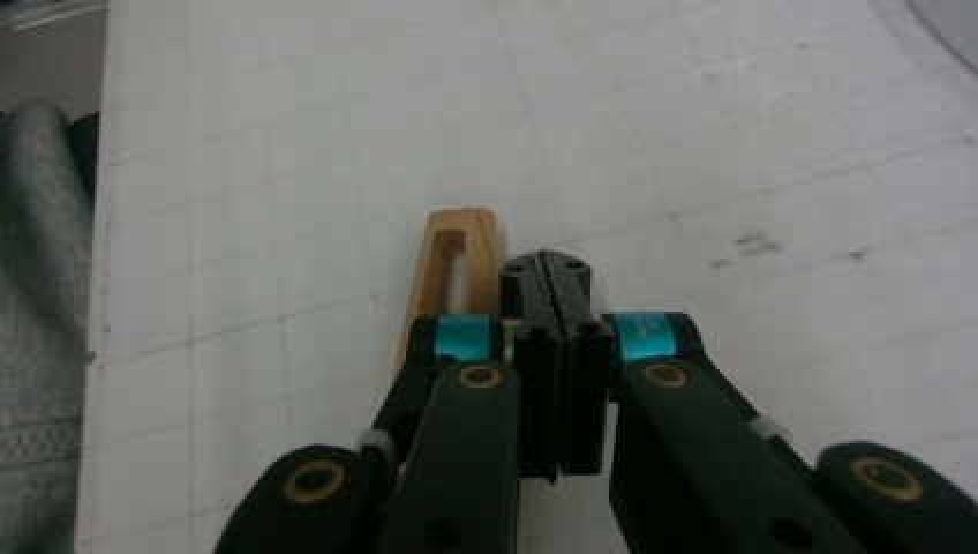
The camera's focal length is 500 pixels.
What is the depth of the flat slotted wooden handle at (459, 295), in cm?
10.0
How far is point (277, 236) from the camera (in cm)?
12.9
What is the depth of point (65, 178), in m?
0.20
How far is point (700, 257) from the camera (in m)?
0.11
